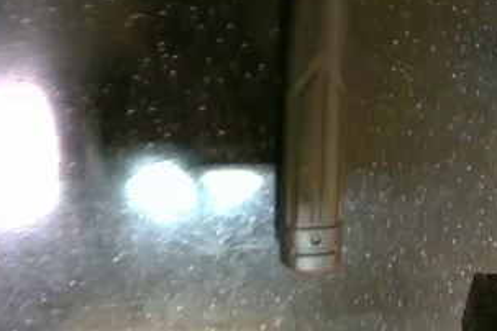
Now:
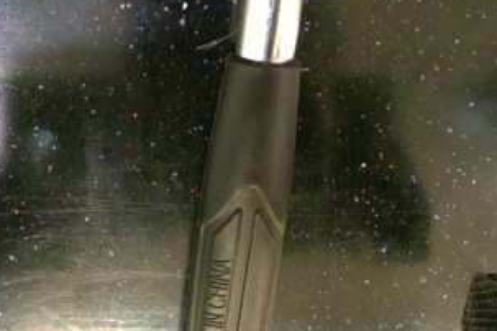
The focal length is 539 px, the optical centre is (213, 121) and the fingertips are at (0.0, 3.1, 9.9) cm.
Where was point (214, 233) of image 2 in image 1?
[299, 95]
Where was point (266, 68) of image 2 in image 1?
out of view
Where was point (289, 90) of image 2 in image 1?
out of view
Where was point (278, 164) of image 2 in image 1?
[337, 40]
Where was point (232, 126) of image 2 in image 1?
[303, 18]
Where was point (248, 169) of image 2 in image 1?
[317, 45]
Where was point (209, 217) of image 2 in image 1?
[294, 84]
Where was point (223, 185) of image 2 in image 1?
[303, 60]
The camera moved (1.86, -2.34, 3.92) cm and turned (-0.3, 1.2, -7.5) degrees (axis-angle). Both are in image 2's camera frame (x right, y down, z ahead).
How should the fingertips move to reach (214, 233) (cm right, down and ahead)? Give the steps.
In image 1: (299, 95)
Lens distortion: small
With the camera's turn undone = (299, 95) rotated by (0.3, -1.2, 7.5) degrees = (290, 103)
Parallax in y = 103 - 233 = -130 px
Pixels from centre = 103 - 121 = -18 px
Depth = (focal length * move down - pixels from centre * move ahead) / parallax = (539 * (-2.34) - (-18) * 3.92) / (-130) = (-1261.26 - (-70.56)) / (-130) = -1190.7 / (-130) = 9.2 cm
Right of the camera = (x - centre x) * depth / focal length = (214 - 213) * 9.2 / 539 = 0.0 cm
Down from the camera = (y - centre y) * depth / focal length = (233 - 121) * 9.2 / 539 = 1.9 cm
Offset = (right, down, depth) - fingertips = (0.0, 1.9, 9.2) - (0.0, 3.1, 9.9) = (0.0, -1.2, -0.7) cm
Between the fingers? maybe
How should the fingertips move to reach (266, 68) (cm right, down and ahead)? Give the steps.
In image 1: out of view, so can't triangulate
Estimated depth: about 8.8 cm
Right of the camera = (x - centre x) * depth / focal length = (266 - 213) * 8.8 / 539 = 0.9 cm
Down from the camera = (y - centre y) * depth / focal length = (68 - 121) * 8.8 / 539 = -0.9 cm
Offset = (right, down, depth) - fingertips = (0.9, -0.9, 8.8) - (0.0, 3.1, 9.9) = (0.9, -4.0, -1.1) cm
Between the fingers? no
